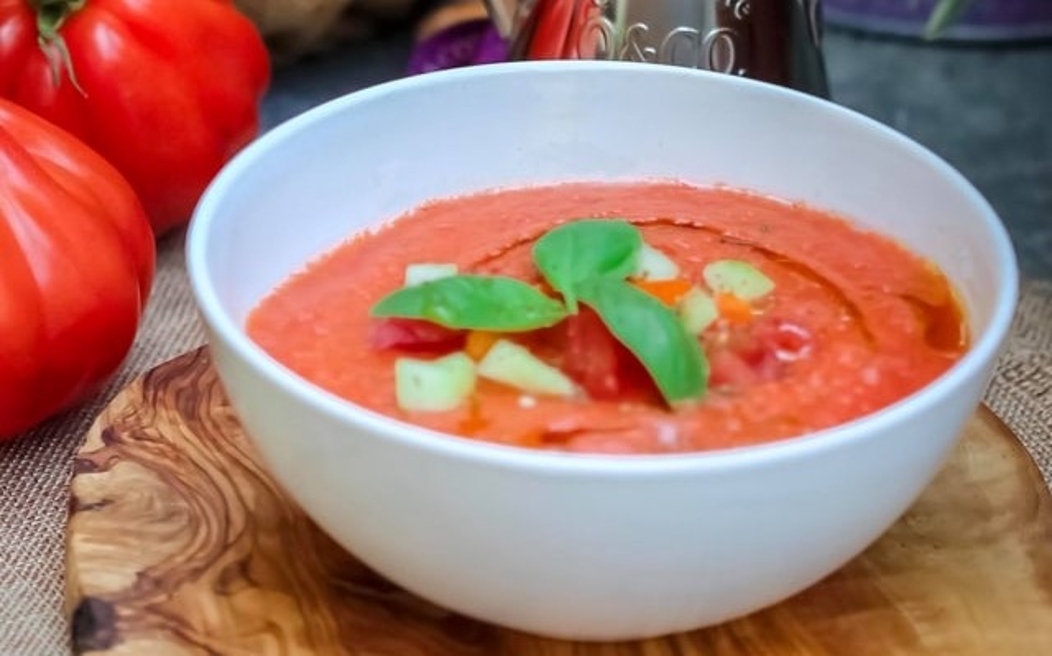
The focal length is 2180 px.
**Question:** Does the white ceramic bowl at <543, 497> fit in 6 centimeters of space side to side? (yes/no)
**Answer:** no

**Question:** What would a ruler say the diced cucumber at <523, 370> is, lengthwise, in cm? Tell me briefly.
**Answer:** 2 centimeters end to end.

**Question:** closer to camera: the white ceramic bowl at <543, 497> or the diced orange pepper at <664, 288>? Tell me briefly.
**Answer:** Should be the white ceramic bowl.

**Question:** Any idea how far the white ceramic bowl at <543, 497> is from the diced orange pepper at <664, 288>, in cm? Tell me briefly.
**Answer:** About 8 centimeters, straight-line.

